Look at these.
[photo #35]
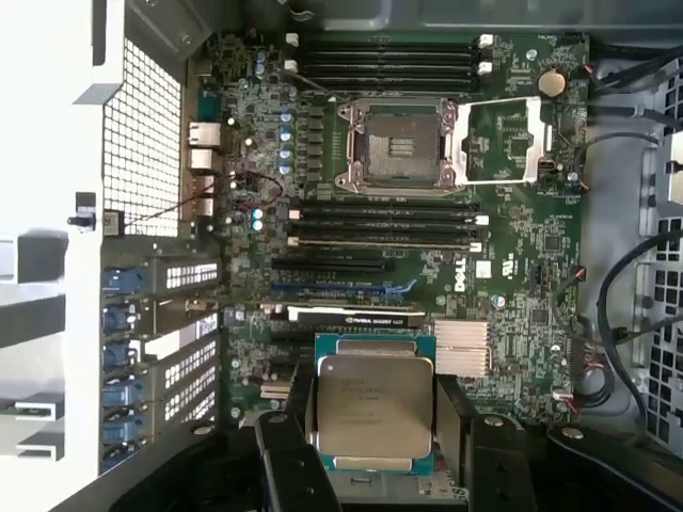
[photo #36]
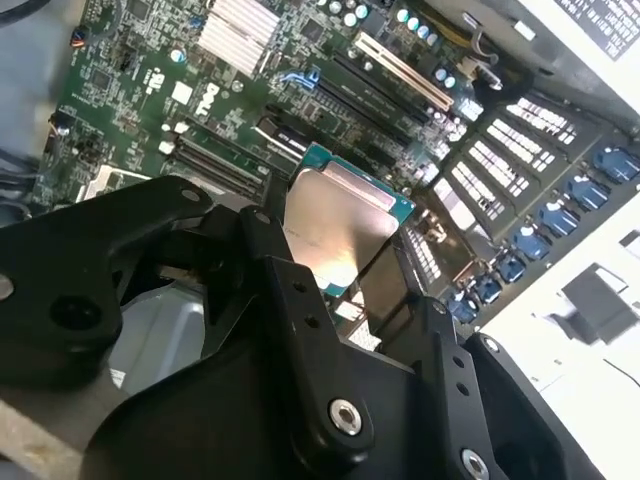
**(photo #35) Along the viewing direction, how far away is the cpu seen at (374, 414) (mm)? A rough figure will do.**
About 157 mm from the camera.

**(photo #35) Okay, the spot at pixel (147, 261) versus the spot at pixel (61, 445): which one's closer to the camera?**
the spot at pixel (147, 261)

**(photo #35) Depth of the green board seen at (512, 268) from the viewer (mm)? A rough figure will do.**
Somewhere near 336 mm.

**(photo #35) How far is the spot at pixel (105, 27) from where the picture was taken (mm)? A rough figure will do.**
Around 208 mm.

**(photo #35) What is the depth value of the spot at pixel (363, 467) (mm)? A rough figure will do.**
158 mm, roughly.

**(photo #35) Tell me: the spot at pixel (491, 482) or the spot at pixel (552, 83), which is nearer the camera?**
Pretty sure it's the spot at pixel (491, 482).

